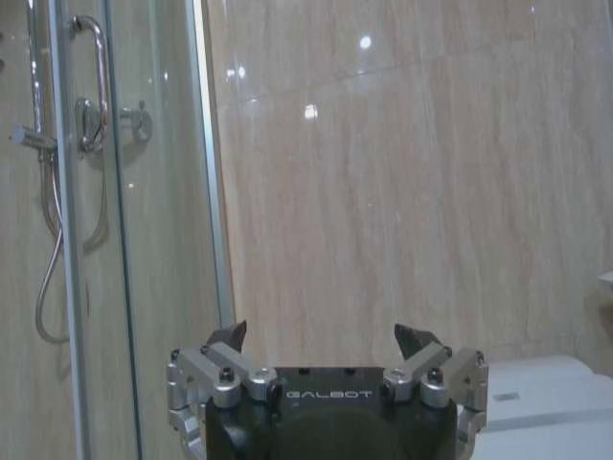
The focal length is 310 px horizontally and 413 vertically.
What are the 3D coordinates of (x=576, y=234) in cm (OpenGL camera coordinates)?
(65.0, -0.1, -73.8)

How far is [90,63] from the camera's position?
1.536 ft

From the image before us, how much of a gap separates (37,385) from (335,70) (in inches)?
41.05

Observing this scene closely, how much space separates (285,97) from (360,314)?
491 mm

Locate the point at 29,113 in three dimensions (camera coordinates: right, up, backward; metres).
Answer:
(-0.777, 0.252, -0.871)

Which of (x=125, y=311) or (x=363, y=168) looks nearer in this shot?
(x=125, y=311)

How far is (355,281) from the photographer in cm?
80.3

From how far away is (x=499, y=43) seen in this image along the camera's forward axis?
2.659ft

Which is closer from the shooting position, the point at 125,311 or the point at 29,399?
the point at 125,311

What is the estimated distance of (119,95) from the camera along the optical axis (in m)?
0.501

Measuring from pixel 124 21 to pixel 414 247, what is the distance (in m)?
0.720

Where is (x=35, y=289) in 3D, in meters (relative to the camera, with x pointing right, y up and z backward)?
(-0.759, -0.118, -0.870)

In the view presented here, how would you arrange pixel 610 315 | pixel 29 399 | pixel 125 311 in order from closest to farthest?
1. pixel 125 311
2. pixel 610 315
3. pixel 29 399

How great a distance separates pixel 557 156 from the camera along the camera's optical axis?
0.761 metres

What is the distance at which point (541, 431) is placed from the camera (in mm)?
446

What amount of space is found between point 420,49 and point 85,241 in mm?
830

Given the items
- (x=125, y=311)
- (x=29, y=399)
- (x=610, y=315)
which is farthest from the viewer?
(x=29, y=399)

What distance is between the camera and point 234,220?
86.7cm

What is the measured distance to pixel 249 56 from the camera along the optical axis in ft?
2.940

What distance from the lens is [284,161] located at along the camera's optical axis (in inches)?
33.99

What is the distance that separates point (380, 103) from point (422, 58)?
146 millimetres

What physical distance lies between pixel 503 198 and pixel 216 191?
2.418 feet

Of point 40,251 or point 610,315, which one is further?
point 40,251
